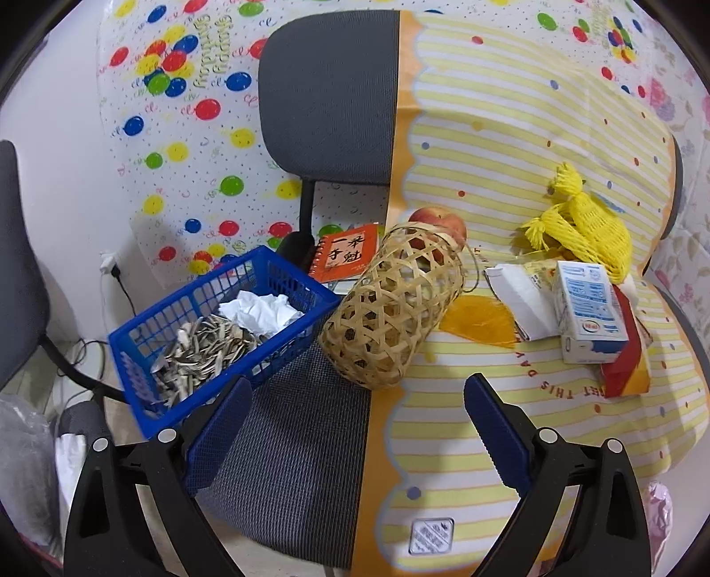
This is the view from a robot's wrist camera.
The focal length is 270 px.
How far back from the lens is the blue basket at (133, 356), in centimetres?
Approx. 16.9 cm.

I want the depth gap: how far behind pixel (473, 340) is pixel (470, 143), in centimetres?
Approx. 3.7 cm.

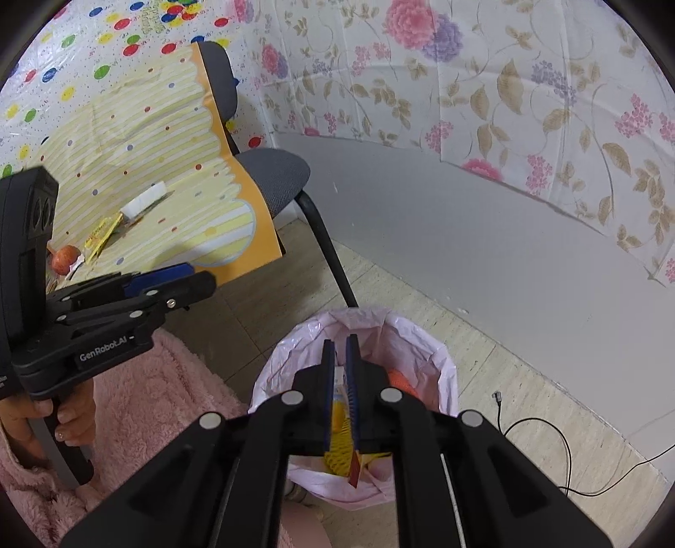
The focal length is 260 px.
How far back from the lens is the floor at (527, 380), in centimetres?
Approx. 49.0 cm.

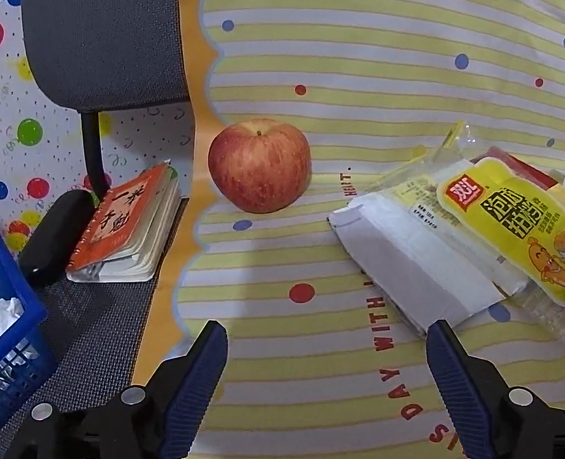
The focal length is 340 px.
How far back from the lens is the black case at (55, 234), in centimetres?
Approx. 23.4 cm.

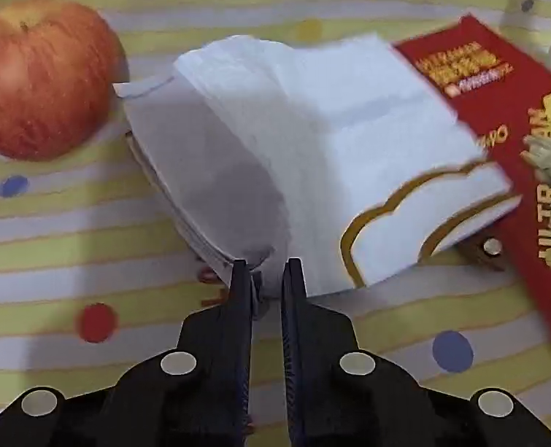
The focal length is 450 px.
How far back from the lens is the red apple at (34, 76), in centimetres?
Approx. 14.6 cm.

